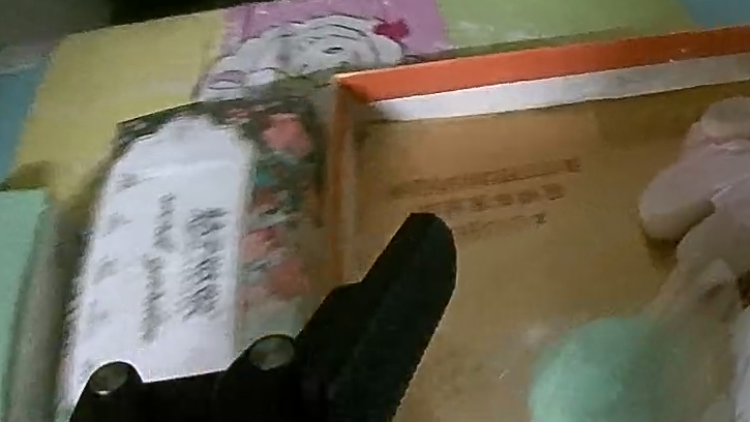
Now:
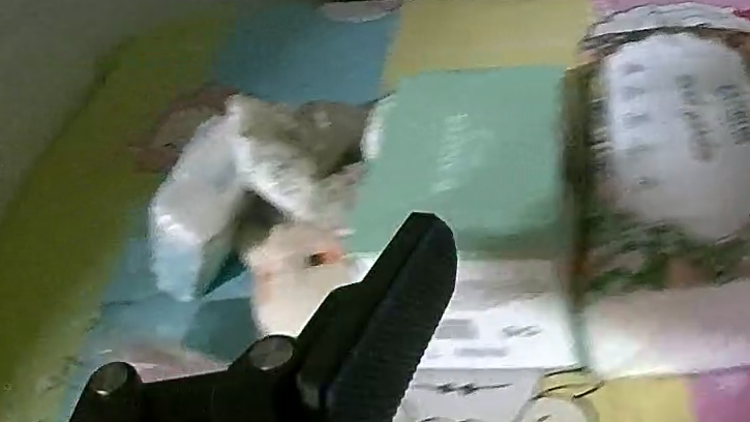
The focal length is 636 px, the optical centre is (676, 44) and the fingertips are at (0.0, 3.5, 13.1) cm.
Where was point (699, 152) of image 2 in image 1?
[144, 328]
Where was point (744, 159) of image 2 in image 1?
[185, 344]
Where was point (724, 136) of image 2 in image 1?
[177, 302]
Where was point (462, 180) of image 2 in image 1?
out of view
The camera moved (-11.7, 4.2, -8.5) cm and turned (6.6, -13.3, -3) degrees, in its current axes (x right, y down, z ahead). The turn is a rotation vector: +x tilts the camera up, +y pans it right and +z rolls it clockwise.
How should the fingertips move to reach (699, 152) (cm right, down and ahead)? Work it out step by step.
Same point in image 1: (144, 328)
Lens distortion: too large to triangulate
Depth ≈ 20.8 cm
Right of the camera = (x − centre x) × depth ÷ focal length = (699 − 676) × 20.8 ÷ 636 = 0.8 cm
Down from the camera = (y − centre y) × depth ÷ focal length = (152 − 44) × 20.8 ÷ 636 = 3.5 cm
From the fingertips = (right, down, depth) − fingertips = (0.8, 3.5, 20.8) − (0.0, 3.5, 13.1) = (0.8, 0.0, 7.7) cm
Between the fingers? no
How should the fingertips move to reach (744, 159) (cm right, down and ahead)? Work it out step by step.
Same point in image 1: (185, 344)
Lens distortion: too large to triangulate
Depth ≈ 20.7 cm
Right of the camera = (x − centre x) × depth ÷ focal length = (744 − 676) × 20.7 ÷ 636 = 2.2 cm
Down from the camera = (y − centre y) × depth ÷ focal length = (159 − 44) × 20.7 ÷ 636 = 3.7 cm
From the fingertips = (right, down, depth) − fingertips = (2.2, 3.7, 20.7) − (0.0, 3.5, 13.1) = (2.2, 0.2, 7.6) cm
Between the fingers? no
